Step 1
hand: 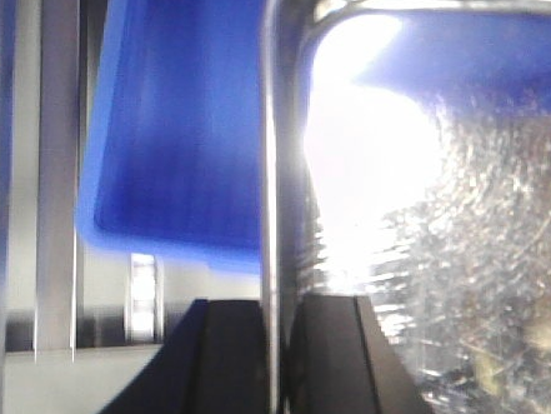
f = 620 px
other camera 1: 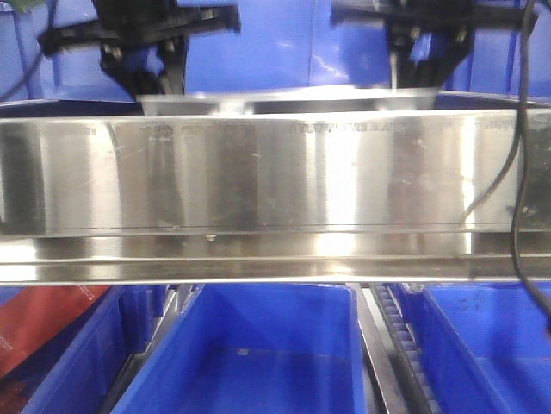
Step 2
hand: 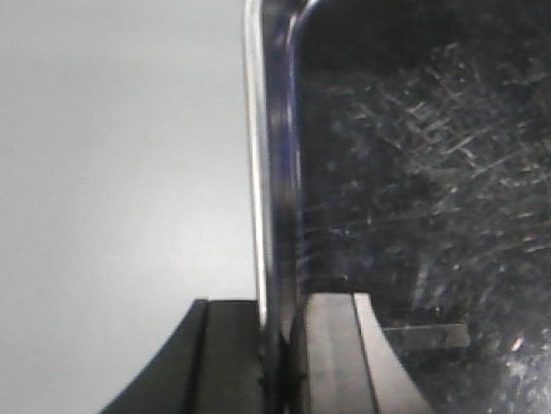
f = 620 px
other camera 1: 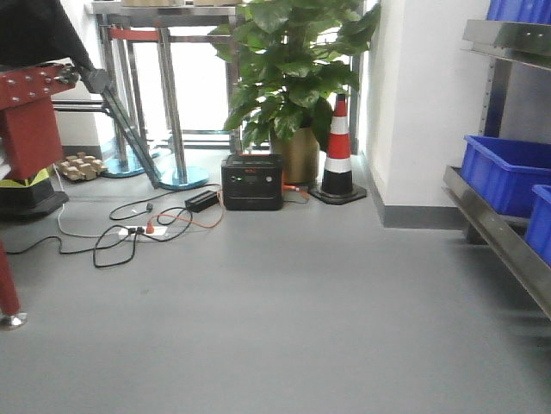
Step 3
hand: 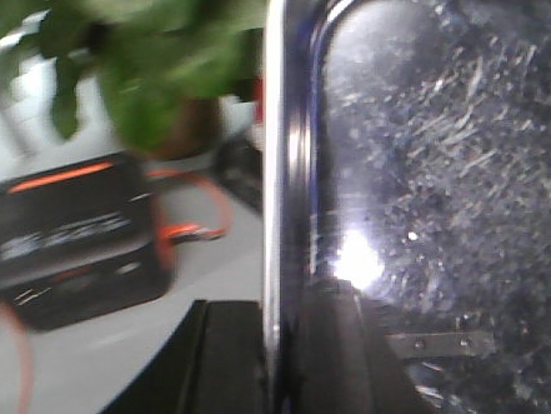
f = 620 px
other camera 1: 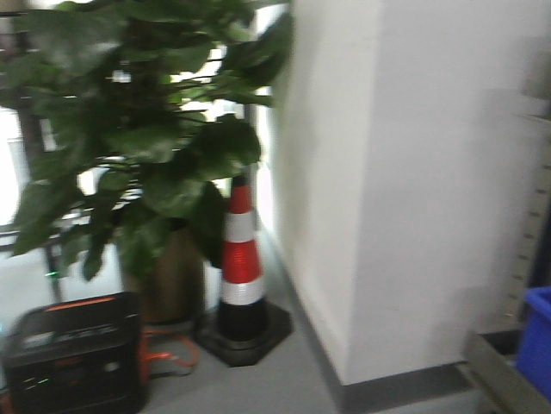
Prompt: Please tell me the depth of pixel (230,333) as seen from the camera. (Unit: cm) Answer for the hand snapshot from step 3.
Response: 9.5 centimetres

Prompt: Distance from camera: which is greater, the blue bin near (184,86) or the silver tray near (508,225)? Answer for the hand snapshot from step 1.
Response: the blue bin

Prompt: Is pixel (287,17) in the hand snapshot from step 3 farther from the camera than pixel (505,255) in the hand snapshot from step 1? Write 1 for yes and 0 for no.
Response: 0

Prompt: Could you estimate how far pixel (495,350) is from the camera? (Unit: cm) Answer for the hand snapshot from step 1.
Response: 15.8 centimetres

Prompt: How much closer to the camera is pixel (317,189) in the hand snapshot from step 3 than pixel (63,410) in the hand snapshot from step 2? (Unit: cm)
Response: 98.5 centimetres

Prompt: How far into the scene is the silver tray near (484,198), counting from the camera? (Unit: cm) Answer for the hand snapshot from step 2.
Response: 15.1 centimetres

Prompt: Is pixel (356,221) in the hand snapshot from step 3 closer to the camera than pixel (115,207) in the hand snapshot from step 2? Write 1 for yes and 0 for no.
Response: 1

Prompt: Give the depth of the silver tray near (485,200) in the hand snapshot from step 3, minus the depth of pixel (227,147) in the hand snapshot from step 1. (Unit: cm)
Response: -49.1 centimetres

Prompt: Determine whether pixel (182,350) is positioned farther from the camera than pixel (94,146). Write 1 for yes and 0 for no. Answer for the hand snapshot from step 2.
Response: 0

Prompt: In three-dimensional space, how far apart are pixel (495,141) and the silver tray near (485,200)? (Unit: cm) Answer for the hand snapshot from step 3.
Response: 1.5 centimetres

